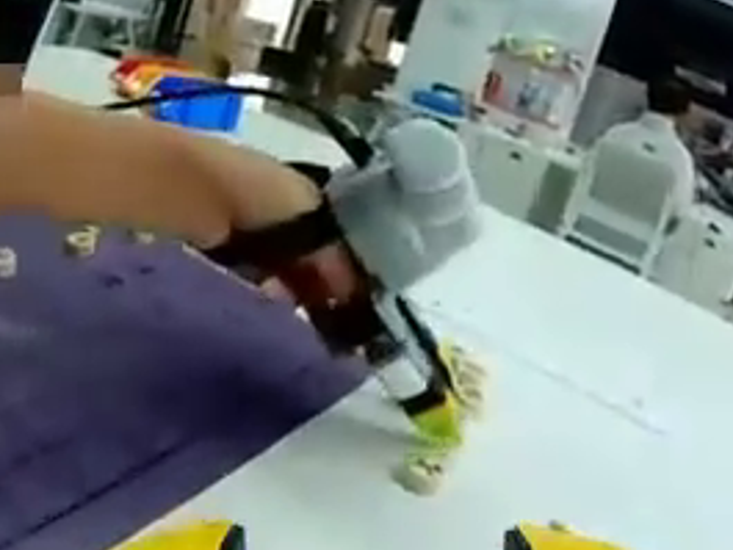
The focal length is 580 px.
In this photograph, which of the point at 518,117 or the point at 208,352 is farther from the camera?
the point at 518,117

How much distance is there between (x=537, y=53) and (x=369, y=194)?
3.995 meters

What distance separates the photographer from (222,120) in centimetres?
104.4

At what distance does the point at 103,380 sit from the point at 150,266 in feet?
0.564

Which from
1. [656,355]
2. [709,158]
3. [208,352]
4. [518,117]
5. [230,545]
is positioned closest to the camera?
[230,545]

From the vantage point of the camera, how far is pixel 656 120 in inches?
98.00

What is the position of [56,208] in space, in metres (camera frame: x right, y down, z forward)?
(-0.151, -0.031, 0.254)

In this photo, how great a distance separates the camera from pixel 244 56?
5031 mm

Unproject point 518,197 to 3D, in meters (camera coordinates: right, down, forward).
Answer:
(0.867, -0.440, 3.224)

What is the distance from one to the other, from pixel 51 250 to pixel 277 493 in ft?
0.979

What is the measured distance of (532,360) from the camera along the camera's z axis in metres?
0.538

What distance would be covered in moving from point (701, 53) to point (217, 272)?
578.6 cm

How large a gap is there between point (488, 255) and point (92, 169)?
2.112 feet

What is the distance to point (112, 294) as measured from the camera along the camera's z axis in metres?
0.415

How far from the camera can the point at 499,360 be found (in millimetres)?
520

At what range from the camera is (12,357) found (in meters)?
0.306

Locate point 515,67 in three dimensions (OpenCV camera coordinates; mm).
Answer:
(1060, -1471, 3857)

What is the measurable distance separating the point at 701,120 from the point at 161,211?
18.976 ft

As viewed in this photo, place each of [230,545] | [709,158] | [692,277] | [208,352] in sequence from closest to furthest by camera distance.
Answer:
[230,545], [208,352], [692,277], [709,158]

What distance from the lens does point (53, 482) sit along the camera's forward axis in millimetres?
239

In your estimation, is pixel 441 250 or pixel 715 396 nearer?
pixel 441 250

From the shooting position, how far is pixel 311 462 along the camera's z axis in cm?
32.1

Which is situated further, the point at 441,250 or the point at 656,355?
the point at 656,355
